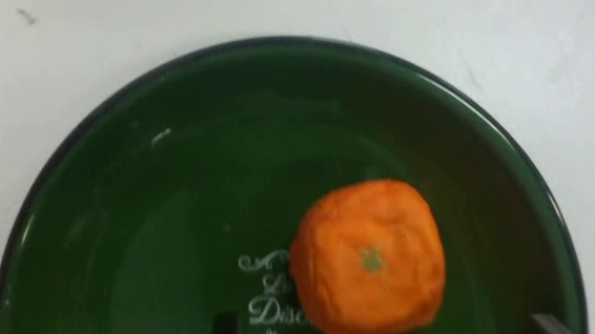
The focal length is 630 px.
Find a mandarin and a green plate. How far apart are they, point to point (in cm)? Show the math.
Mandarin: pixel (370, 263), depth ≈ 23.1 cm
Green plate: pixel (146, 247), depth ≈ 27.1 cm
Gap in the image plane ≈ 8.9 cm
Depth gap = 27.1 - 23.1 = 4.0 cm
Total distance = √(gap in the image plane² + depth gap²) = √(8.9² + 4.0²) = 9.8 cm
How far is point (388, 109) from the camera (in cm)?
26.7
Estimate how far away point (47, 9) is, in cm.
29.4
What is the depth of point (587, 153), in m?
0.277
